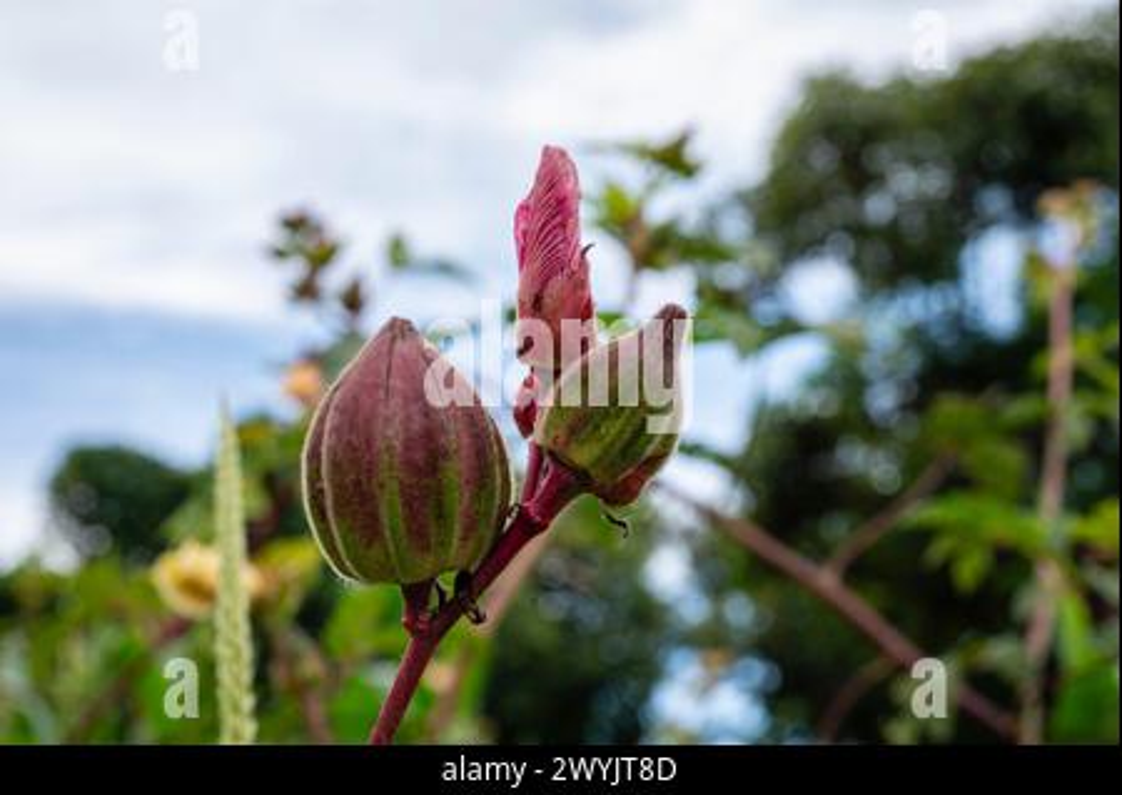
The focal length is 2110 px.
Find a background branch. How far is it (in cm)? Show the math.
Pixel: (843, 606)
Opposite edges: (659, 482), (1016, 731)
Apparent size = √((1016 - 659)² + (731 - 482)²) = 435 px
Physical size ≈ 16.8 cm
Depth = focal length · physical size / apparent size = 2110 · 16.8 / 435 = 81.5 cm
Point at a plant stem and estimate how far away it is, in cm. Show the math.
Pixel: (1050, 502)
Opposite edges: (1030, 741), (1065, 267)
Apparent size = √((1065 - 1030)² + (741 - 267)²) = 475 px
Physical size ≈ 22.4 cm
Depth = focal length · physical size / apparent size = 2110 · 22.4 / 475 = 99.5 cm
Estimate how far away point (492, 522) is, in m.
0.429
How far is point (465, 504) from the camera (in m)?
0.427
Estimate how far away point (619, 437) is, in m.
0.427
